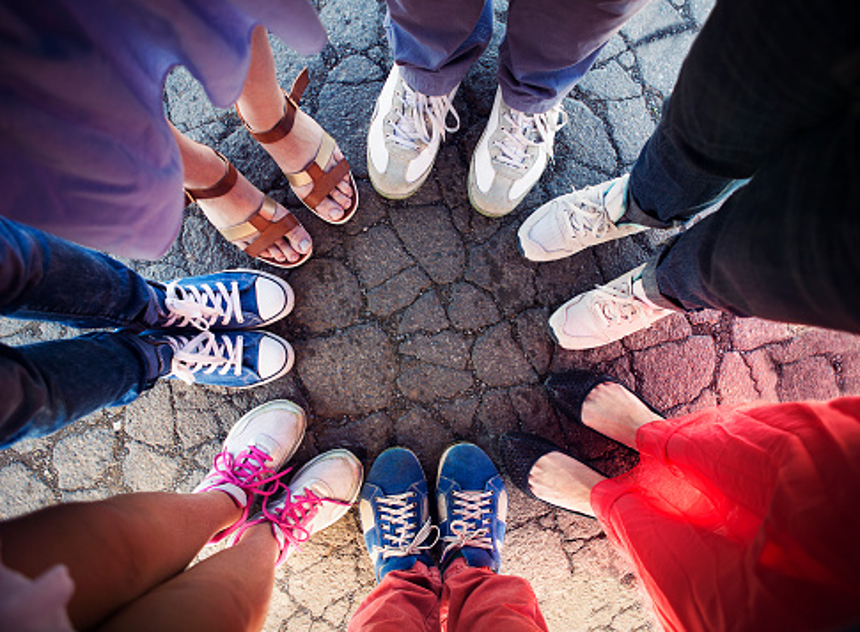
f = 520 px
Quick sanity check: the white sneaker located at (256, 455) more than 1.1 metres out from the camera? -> no
